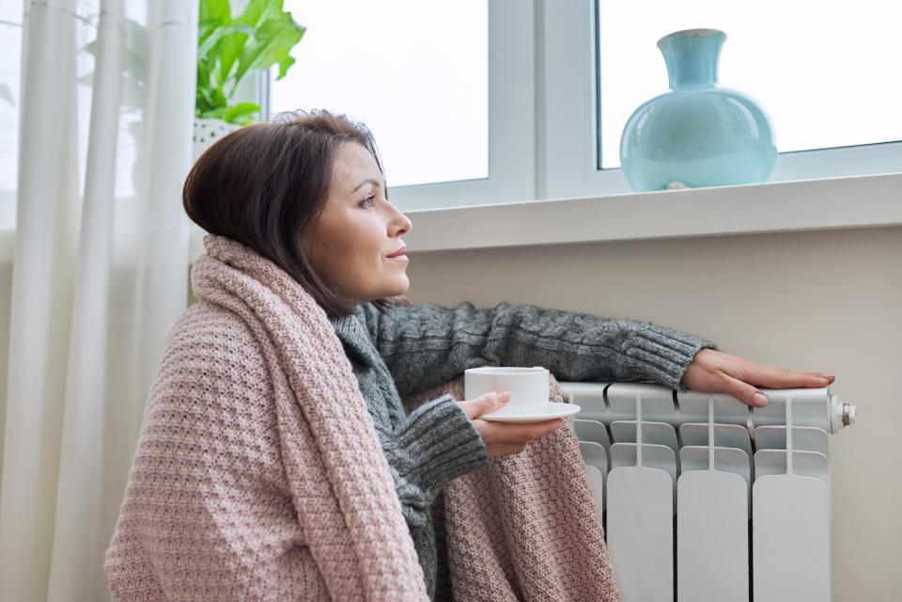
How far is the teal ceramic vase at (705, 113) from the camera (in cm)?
104.3
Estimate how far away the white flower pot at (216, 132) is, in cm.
132.2
